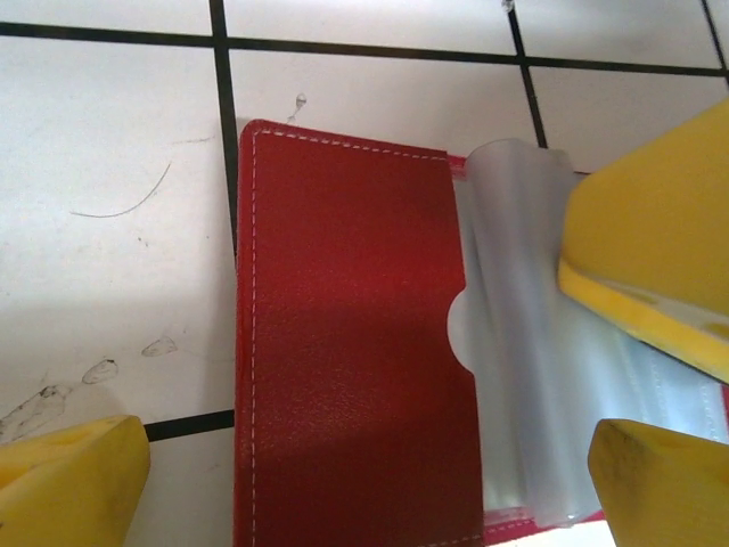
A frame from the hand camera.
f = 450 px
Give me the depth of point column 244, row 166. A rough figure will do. 11 centimetres
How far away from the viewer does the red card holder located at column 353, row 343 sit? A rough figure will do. 11 centimetres
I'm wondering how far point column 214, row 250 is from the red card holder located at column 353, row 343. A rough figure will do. 4 centimetres
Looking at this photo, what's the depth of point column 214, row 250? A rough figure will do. 11 centimetres
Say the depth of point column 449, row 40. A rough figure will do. 15 centimetres
